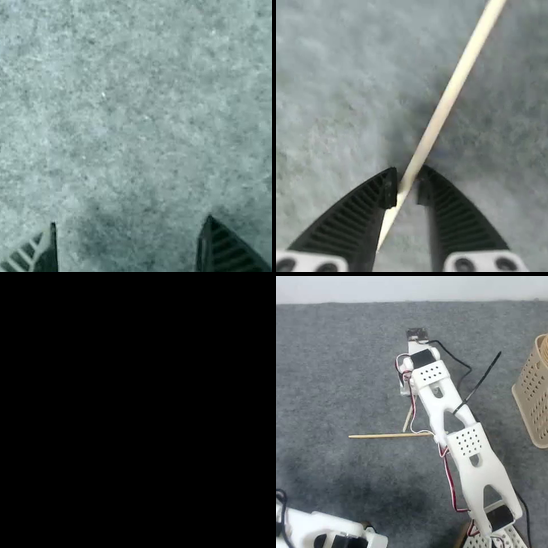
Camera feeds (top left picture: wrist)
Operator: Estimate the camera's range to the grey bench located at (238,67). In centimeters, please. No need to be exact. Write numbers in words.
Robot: twelve centimetres
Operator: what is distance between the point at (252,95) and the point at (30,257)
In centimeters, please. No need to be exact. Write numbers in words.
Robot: seven centimetres
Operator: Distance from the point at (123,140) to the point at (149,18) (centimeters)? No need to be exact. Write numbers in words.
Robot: three centimetres
